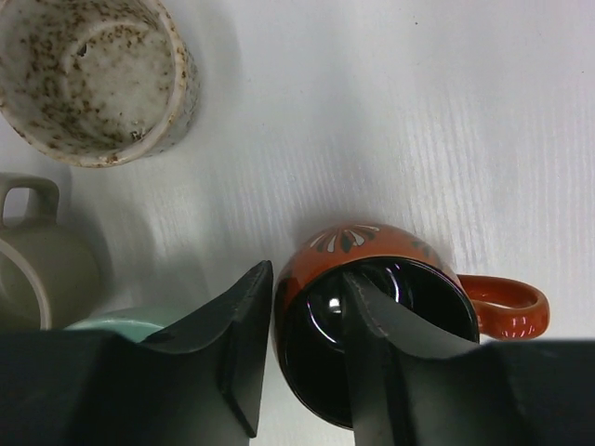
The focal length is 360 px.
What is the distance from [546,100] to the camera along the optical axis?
0.174 metres

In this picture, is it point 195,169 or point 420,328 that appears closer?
point 420,328

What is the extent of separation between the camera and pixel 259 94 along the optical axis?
0.170 metres

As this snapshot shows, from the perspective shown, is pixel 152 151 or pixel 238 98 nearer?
pixel 152 151

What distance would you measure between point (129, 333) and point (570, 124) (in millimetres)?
217

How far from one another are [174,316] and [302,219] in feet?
0.241

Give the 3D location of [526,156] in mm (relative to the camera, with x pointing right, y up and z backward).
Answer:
(111, 33, -178)

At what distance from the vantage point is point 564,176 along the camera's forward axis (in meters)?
0.180

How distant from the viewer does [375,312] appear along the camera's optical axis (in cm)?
9.1

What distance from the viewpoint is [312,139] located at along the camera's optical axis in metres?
0.174

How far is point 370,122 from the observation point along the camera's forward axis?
0.570ft

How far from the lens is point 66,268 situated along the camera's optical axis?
14.8cm

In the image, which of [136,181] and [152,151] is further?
[136,181]

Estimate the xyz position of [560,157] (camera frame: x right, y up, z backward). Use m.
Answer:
(0.128, 0.033, -0.179)

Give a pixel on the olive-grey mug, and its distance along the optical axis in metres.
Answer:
(37, 259), 0.135 metres

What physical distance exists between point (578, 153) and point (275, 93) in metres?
0.153

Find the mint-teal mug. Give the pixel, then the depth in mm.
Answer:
(122,323), 126 mm

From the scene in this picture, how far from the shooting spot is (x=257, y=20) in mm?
165

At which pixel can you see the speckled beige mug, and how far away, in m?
(93, 74), 0.162 m

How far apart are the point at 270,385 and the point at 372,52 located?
0.579 feet
